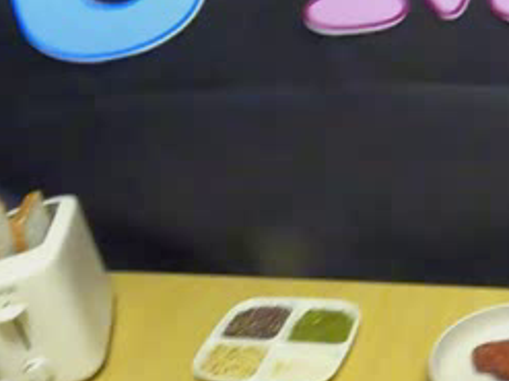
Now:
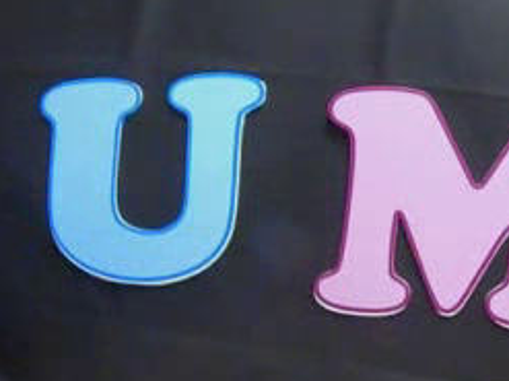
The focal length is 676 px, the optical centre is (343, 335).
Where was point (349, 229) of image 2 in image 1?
out of view
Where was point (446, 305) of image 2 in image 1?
[447, 8]
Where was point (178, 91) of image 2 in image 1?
out of view
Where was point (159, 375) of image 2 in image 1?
[169, 149]
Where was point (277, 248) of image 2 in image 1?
out of view
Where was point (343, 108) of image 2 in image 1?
out of view
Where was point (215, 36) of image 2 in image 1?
out of view
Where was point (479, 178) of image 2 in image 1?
out of view
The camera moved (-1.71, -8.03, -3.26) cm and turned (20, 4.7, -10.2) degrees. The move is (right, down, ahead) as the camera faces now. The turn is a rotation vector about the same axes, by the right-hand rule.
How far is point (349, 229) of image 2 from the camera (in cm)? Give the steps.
Match in image 1: out of view, so can't triangulate
Estimated depth ≈ 73.9 cm
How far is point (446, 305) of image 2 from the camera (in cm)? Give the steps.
Match in image 1: (447, 8)
Lens distortion: too large to triangulate
Estimated depth ≈ 73.6 cm
